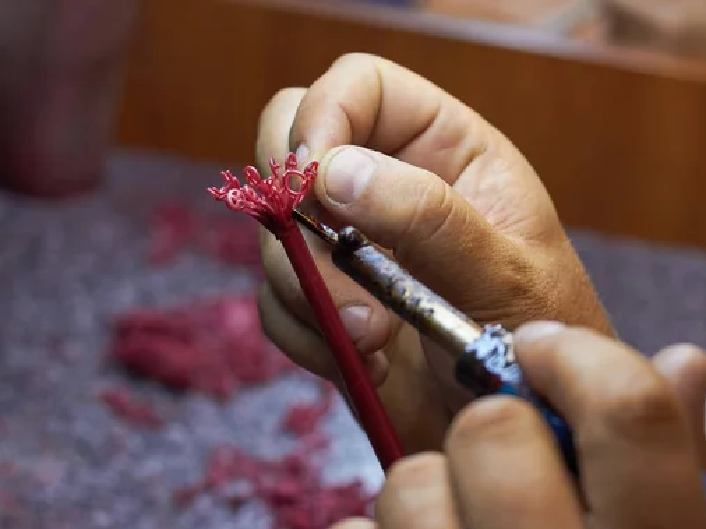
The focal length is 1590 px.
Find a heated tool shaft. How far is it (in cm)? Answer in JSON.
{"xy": [440, 324], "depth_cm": 46.1}
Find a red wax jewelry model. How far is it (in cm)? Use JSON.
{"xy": [285, 229], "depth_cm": 48.7}
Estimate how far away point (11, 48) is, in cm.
72.4
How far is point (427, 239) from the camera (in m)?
0.509
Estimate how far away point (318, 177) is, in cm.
50.9
